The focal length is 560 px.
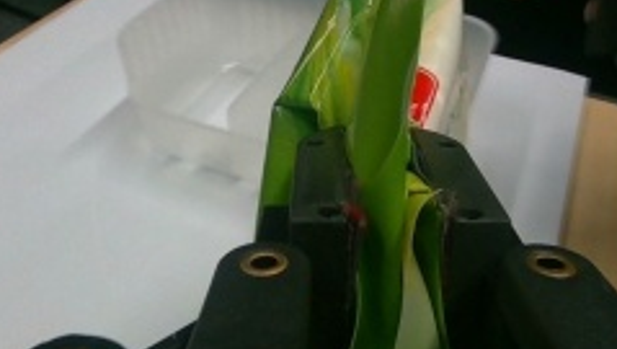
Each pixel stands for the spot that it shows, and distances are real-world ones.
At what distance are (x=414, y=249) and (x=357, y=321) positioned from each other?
0.52 inches

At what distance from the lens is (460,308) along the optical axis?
0.08 m

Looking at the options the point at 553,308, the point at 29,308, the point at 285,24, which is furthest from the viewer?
the point at 285,24

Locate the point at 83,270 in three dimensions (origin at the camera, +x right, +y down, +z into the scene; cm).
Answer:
(-13.8, 5.9, 34.9)

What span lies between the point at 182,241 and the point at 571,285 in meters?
0.32

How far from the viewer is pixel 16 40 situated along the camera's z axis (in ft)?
1.78

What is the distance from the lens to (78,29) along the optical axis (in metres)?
0.55

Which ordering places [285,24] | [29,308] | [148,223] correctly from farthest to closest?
[285,24]
[148,223]
[29,308]

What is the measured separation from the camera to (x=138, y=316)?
1.074 feet

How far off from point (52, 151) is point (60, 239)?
89mm

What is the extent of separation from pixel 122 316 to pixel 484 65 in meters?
0.28

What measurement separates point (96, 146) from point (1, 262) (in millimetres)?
112

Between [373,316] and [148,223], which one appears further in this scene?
[148,223]

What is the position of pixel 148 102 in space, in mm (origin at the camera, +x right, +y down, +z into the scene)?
(-119, -54, 417)

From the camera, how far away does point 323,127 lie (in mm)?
116

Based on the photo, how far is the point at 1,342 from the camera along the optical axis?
1.036ft

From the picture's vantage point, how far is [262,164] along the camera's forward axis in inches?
14.68

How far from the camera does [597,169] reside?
42.0cm

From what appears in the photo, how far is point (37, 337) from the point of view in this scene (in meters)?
0.32

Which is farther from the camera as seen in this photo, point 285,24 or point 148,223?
point 285,24

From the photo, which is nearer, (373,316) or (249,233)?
(373,316)

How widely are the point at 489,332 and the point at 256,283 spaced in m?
0.03

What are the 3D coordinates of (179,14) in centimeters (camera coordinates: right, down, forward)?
(-9.8, -12.2, 42.6)
